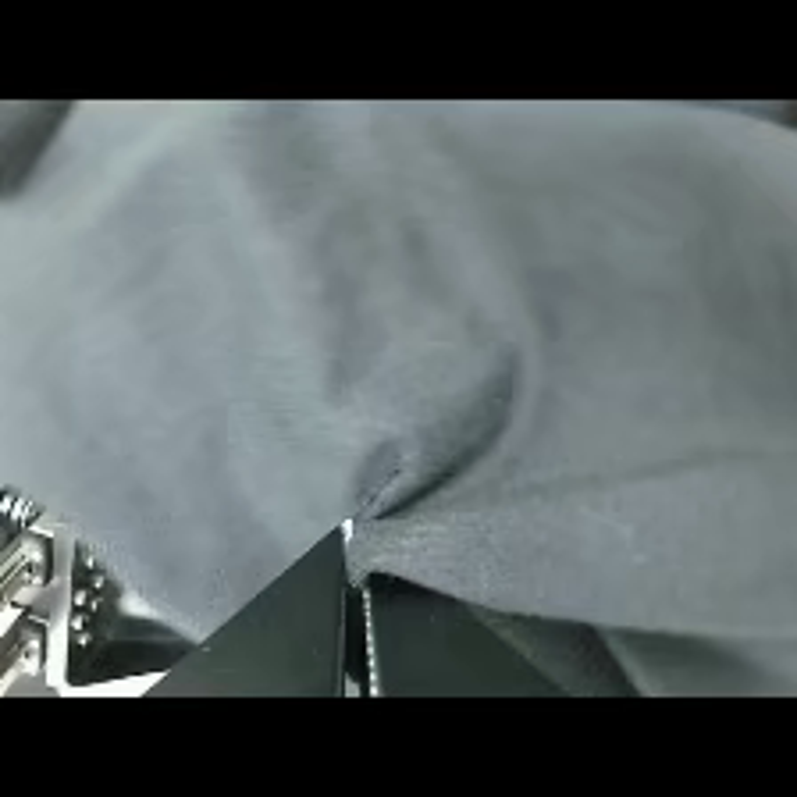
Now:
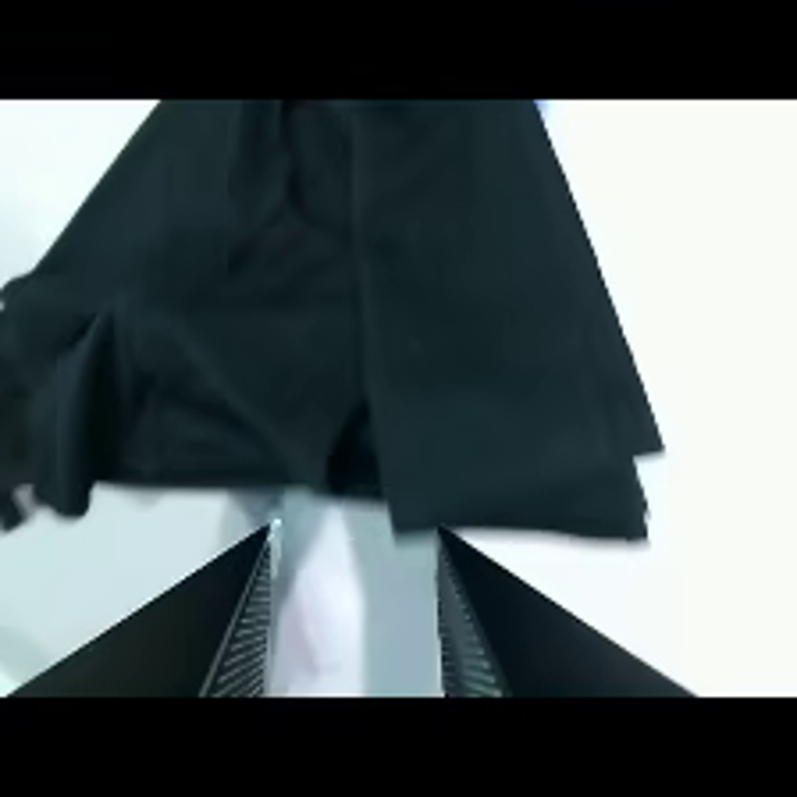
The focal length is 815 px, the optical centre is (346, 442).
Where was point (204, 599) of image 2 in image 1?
on the gripper
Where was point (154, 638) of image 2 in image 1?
on the gripper
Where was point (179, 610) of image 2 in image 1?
on the gripper
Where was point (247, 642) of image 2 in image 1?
on the gripper
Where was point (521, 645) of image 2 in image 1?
on the gripper
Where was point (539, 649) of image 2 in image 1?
on the gripper
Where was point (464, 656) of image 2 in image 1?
on the gripper
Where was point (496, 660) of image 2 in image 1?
on the gripper
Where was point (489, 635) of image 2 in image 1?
on the gripper
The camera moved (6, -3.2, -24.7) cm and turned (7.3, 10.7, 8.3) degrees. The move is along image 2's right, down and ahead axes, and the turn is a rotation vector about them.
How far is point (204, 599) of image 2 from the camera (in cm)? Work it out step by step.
Match in image 1: it moves with the camera, so can't triangulate
Depth ≈ 12.6 cm
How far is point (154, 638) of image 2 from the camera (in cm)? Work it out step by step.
Match in image 1: it moves with the camera, so can't triangulate
Depth ≈ 11.3 cm
